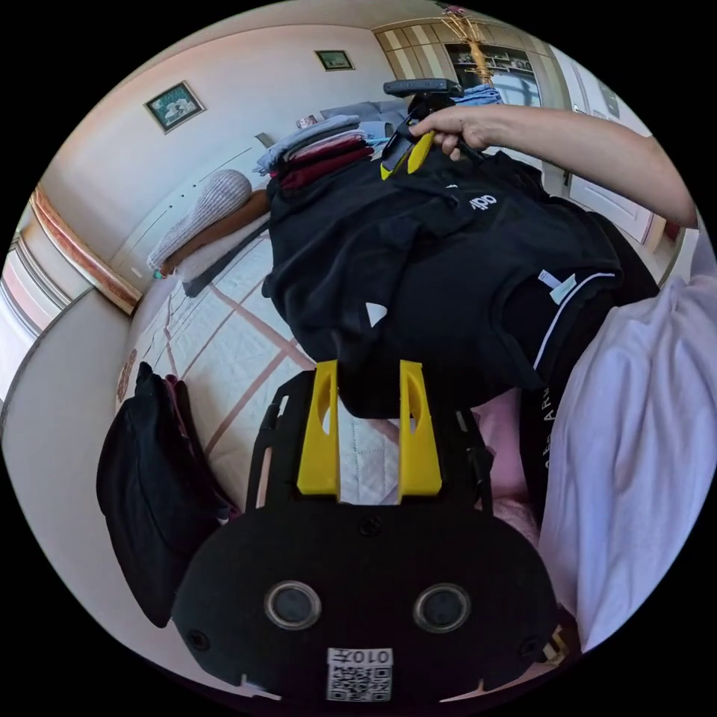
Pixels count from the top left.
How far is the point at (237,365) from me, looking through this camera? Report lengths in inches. 12.4 in or so.
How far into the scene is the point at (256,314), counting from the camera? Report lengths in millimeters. The point at (256,314) sits about 364 mm away.
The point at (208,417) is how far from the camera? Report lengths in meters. Its depth is about 0.289 m.
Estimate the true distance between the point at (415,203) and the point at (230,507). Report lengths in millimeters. Approximately 609 mm.
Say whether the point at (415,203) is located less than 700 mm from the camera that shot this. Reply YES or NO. YES
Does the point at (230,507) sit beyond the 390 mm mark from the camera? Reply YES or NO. NO
